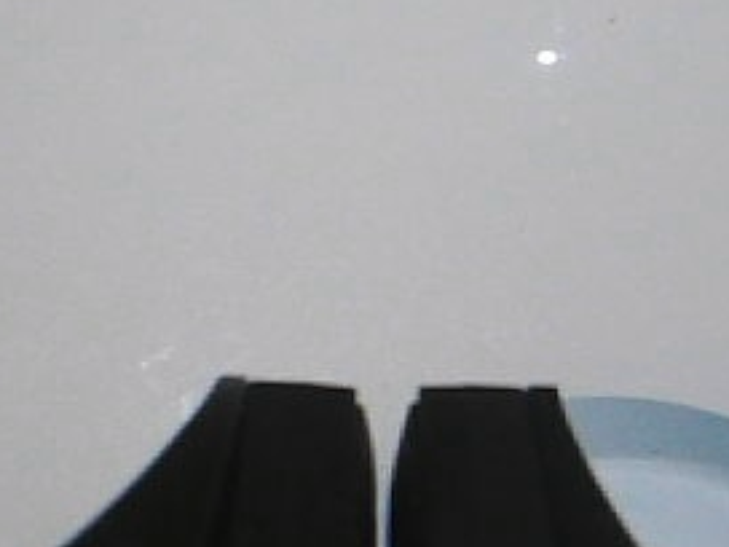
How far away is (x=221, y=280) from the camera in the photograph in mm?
497

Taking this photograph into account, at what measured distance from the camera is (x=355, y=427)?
10.9 cm

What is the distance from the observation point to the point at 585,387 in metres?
0.446

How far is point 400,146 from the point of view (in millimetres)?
544

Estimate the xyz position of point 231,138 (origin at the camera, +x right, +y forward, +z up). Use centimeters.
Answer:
(-5.6, 55.6, 5.7)

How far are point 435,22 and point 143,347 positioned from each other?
22.0cm

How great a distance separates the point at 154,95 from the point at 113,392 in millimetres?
169

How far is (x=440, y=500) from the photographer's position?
0.318ft

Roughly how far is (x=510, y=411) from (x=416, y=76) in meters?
0.475

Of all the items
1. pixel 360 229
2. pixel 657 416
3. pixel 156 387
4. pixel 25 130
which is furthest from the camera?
pixel 25 130

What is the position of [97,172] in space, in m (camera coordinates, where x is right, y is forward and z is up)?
(-0.111, 0.549, 0.042)

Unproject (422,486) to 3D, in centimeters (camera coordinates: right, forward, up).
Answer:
(0.4, 9.9, -1.6)

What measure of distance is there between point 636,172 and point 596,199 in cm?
2.3

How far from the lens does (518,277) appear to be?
1.589ft

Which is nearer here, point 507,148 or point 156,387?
point 156,387

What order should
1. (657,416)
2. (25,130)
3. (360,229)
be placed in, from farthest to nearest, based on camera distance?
(25,130) → (360,229) → (657,416)

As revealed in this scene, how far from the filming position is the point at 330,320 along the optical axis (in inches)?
18.83

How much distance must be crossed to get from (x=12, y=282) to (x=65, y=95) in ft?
0.379

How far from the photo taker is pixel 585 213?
0.505 meters

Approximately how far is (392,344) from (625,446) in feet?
0.295

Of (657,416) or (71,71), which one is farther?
(71,71)

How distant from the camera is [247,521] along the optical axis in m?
0.095
